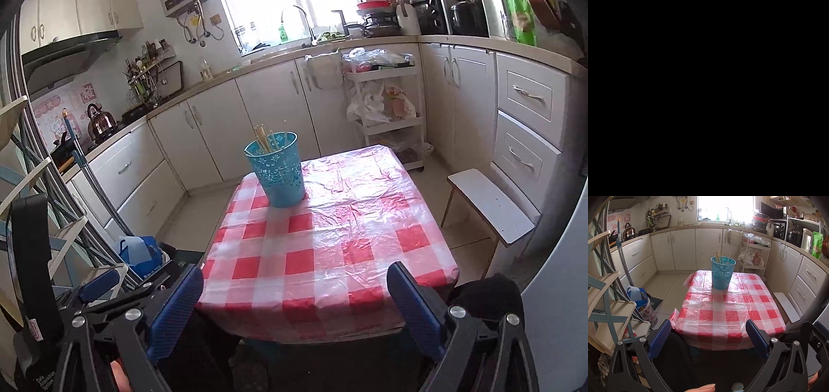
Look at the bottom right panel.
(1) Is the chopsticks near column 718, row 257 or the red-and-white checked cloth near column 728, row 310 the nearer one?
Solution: That's the red-and-white checked cloth.
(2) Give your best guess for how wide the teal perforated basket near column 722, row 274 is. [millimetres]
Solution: I'd estimate 114 millimetres.
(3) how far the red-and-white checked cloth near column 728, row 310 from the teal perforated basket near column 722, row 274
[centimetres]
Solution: roughly 18.9 centimetres
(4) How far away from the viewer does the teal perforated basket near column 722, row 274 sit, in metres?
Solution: Estimated at 0.477 metres.
